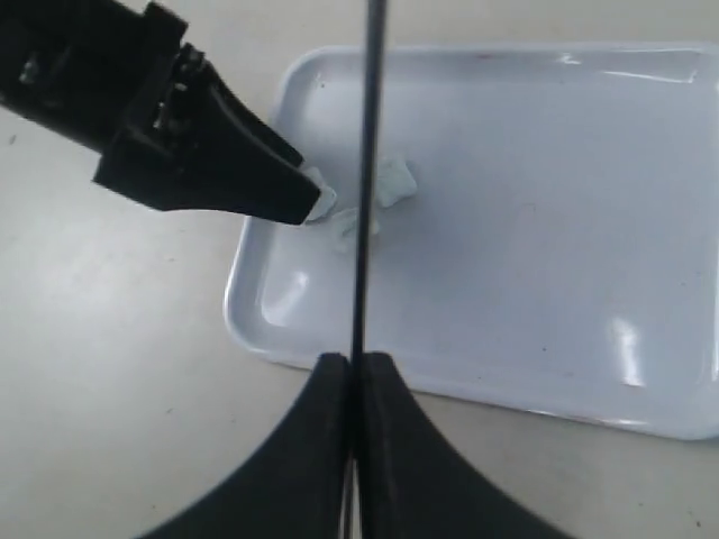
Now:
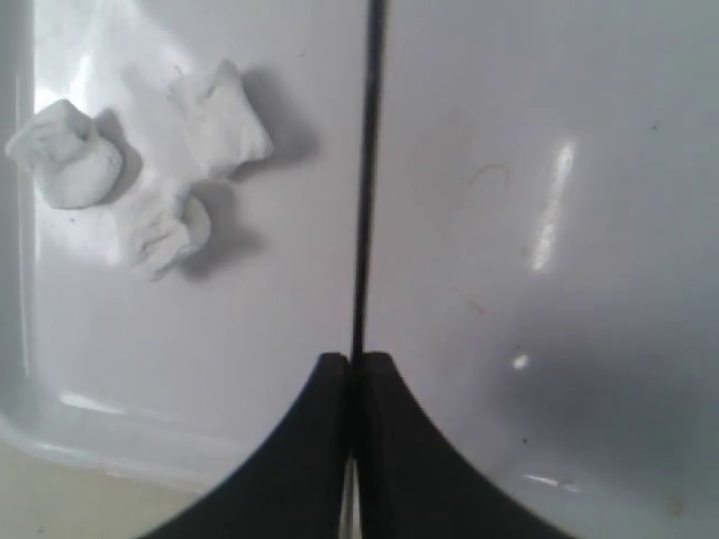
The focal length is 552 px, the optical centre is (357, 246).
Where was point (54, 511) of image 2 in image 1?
[250, 397]
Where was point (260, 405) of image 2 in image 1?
[392, 327]
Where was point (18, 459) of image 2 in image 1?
[235, 363]
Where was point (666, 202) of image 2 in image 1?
[616, 220]
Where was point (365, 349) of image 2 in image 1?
[457, 295]
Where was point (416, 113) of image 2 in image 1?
[491, 178]
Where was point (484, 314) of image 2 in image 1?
[524, 276]
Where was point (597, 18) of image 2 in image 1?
[579, 140]
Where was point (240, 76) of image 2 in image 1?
[405, 160]
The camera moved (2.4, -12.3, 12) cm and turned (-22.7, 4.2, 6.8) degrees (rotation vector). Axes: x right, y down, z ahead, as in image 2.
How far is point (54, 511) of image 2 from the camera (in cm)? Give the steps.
In image 1: (250, 397)
Lens distortion: small
Corrected for the turn = (250, 397) rotated by (22.7, -4.2, -6.8) degrees = (217, 189)
Parallax in y = 189 - 511 = -322 px
Pixels from centre = 189 - 246 = -57 px
Depth = (focal length * move down - pixels from centre * move ahead) / parallax = (552 * (-12.3) - (-57) * 12) / (-322) = (-6789.6 - (-684)) / (-322) = -6105.6 / (-322) = 19.0 cm
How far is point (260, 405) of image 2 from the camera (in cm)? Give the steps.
In image 1: (392, 327)
Lens distortion: small
Corrected for the turn = (392, 327) rotated by (22.7, -4.2, -6.8) degrees = (348, 103)
Parallax in y = 103 - 405 = -302 px
Pixels from centre = 103 - 246 = -143 px
Depth = (focal length * move down - pixels from centre * move ahead) / parallax = (552 * (-12.3) - (-143) * 12) / (-302) = (-6789.6 - (-1716)) / (-302) = -5073.6 / (-302) = 16.8 cm
